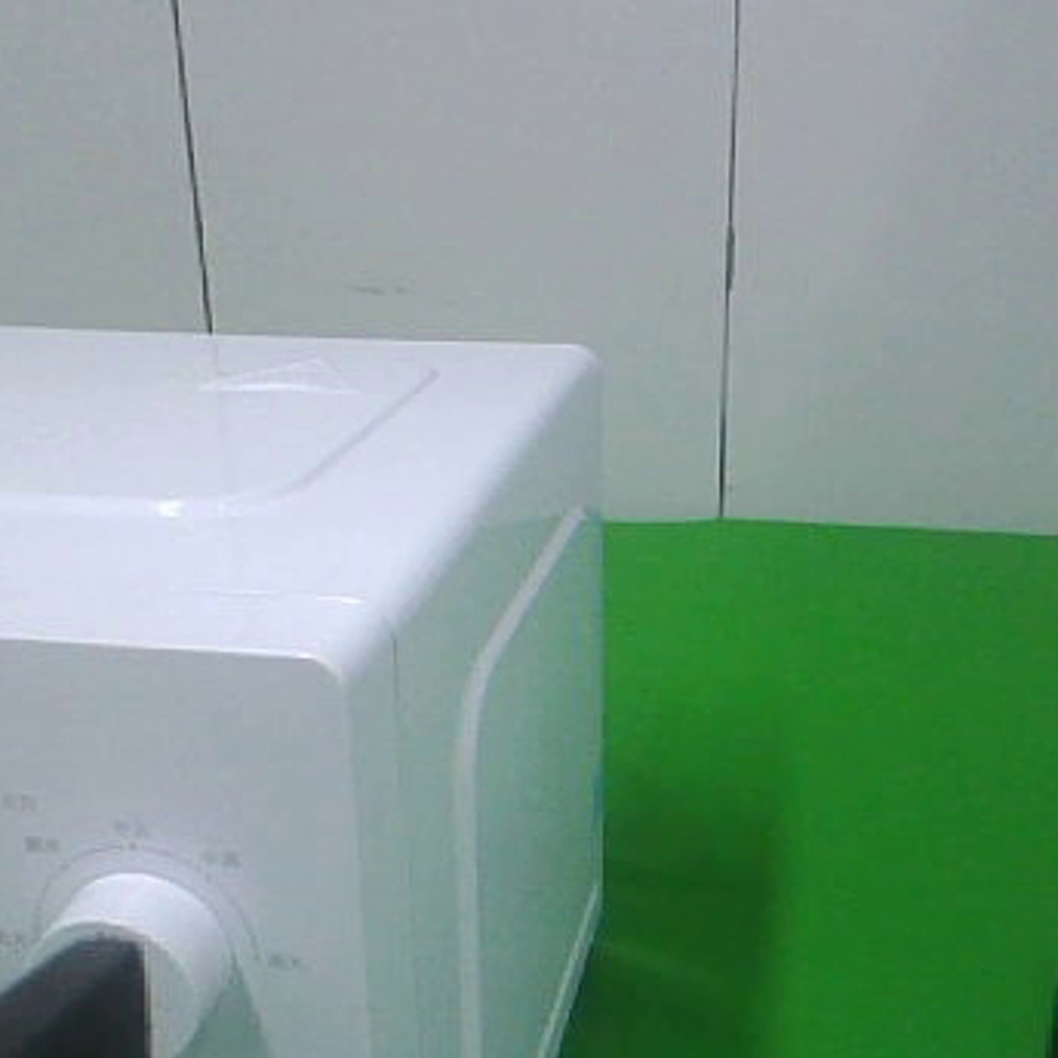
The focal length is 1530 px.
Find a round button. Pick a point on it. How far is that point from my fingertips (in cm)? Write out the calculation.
Where the fingertips would meet: at (616, 1056), depth ≈ 12.0 cm
Round button: at (152, 911), depth ≈ 30.6 cm
Ahead = object depth − fingertip depth = 30.6 − 12.0 = 18.6 cm
Right of the fingertips ≈ -9.2 cm
Down from the fingertips ≈ 1.9 cm
Straight-line distance = √(ahead² + right² + down²) = √(18.6² + (-9.2)² + 1.9²) = 20.8 cm
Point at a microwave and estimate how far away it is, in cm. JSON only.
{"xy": [186, 644], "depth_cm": 29.6}
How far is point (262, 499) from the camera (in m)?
0.375
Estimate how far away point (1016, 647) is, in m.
0.872
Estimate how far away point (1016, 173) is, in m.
0.927
